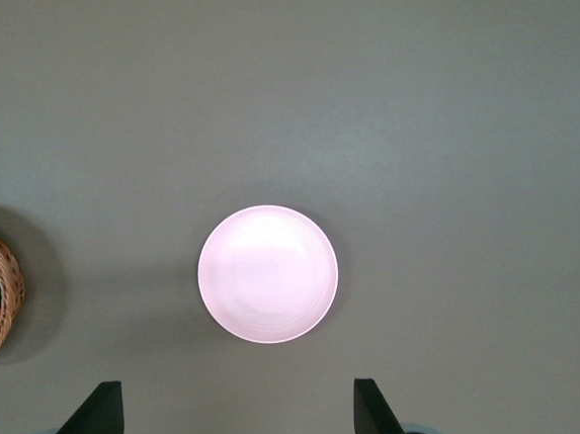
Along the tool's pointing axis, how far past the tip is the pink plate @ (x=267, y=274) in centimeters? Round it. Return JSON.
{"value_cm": 41}
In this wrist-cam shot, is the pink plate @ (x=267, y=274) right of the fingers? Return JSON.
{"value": true}
